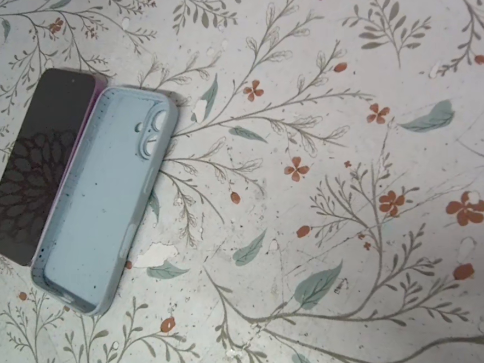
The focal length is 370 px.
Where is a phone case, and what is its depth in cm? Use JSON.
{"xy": [100, 204], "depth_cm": 27.0}
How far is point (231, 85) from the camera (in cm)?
25.3
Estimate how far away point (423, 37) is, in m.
0.211
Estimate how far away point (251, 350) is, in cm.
20.6
